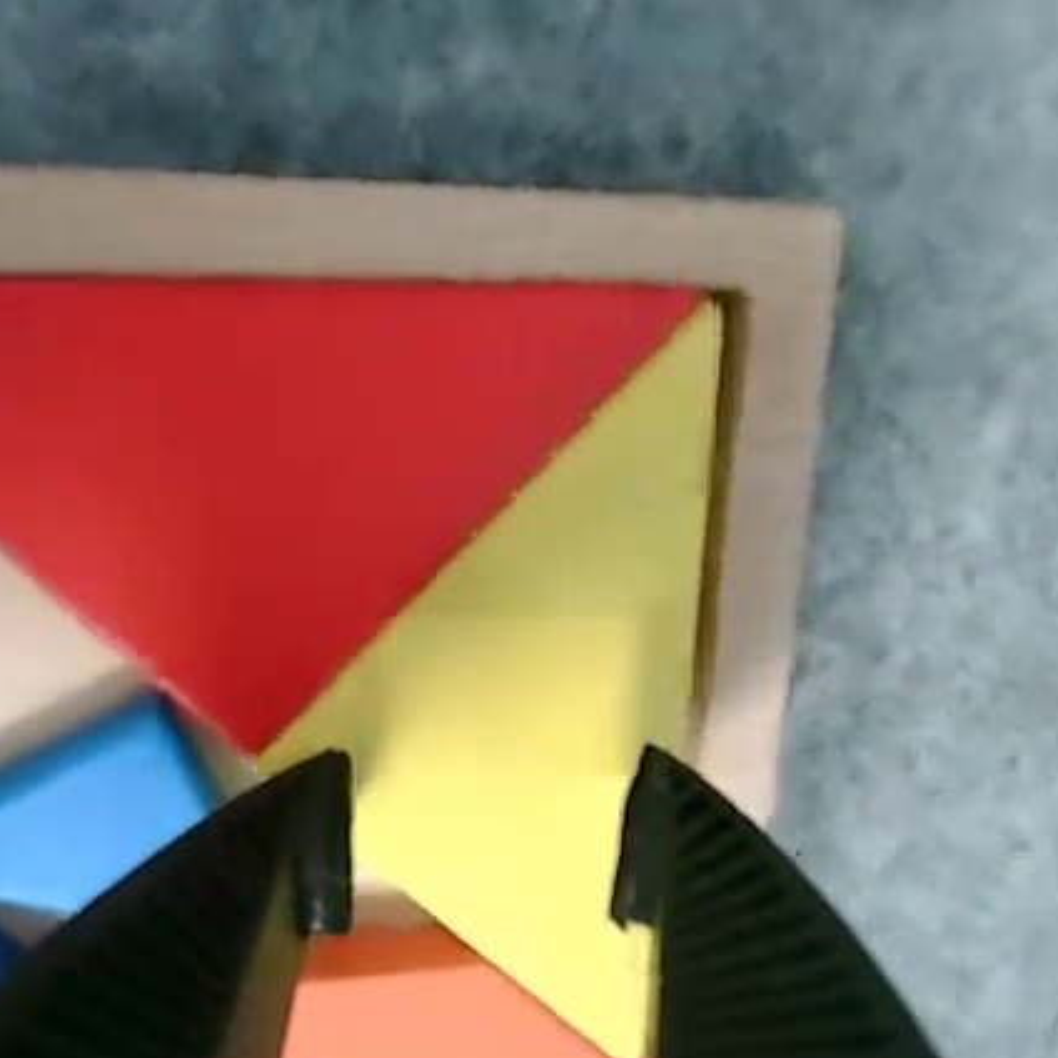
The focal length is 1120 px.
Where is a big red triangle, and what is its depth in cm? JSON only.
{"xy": [228, 465], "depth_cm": 11.2}
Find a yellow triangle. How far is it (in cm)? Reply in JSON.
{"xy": [500, 712], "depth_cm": 12.5}
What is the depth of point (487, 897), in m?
0.131
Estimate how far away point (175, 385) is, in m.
0.109
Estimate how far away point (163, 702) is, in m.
0.124
